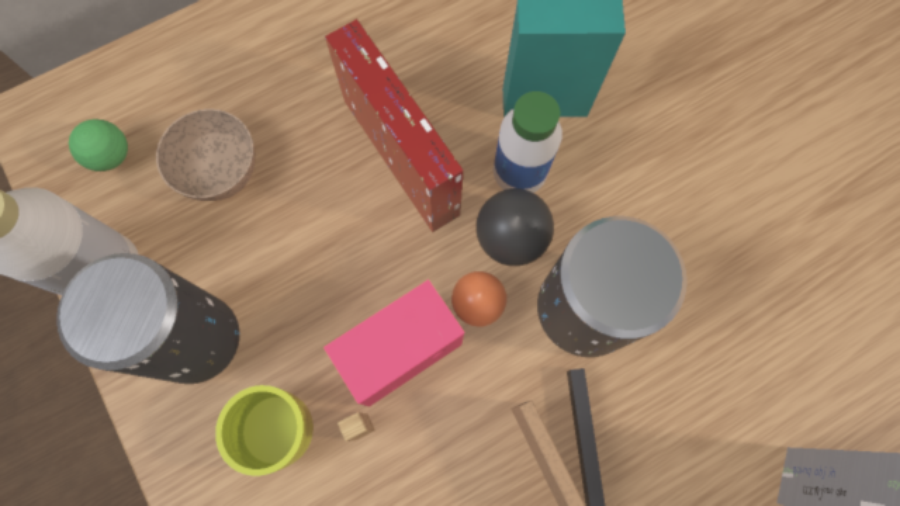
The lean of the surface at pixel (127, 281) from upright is 90 degrees.
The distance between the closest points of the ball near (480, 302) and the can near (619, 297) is 2.4 centimeters.
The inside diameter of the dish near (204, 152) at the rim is 6.9 centimeters.
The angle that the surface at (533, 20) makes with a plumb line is 90 degrees.
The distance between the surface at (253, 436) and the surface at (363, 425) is 9.8 centimeters.
